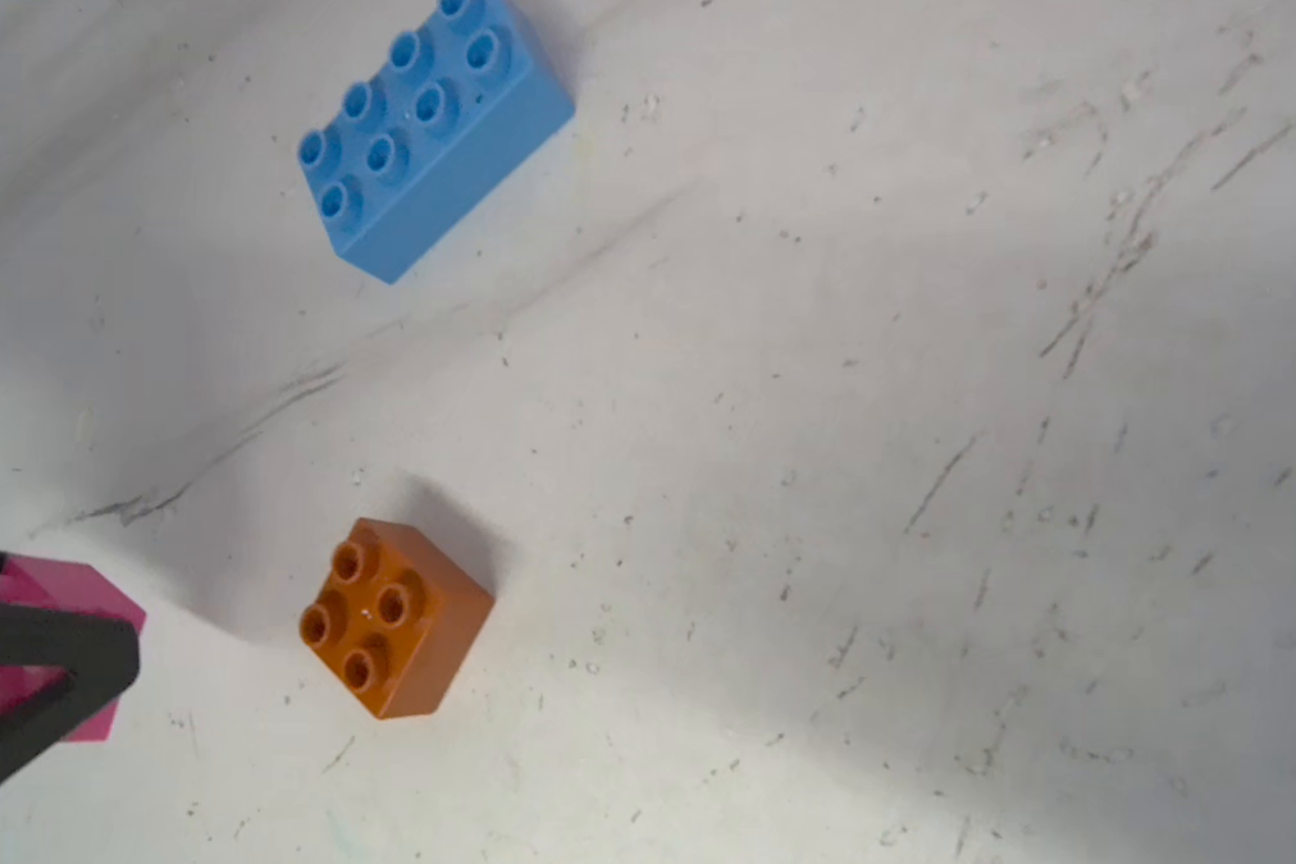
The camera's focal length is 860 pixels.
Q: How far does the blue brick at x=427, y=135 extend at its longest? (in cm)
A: about 6.5 cm
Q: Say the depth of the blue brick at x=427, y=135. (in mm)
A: about 200 mm
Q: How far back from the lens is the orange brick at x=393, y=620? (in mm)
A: about 191 mm
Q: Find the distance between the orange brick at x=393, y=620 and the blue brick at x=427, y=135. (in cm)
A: about 10.4 cm
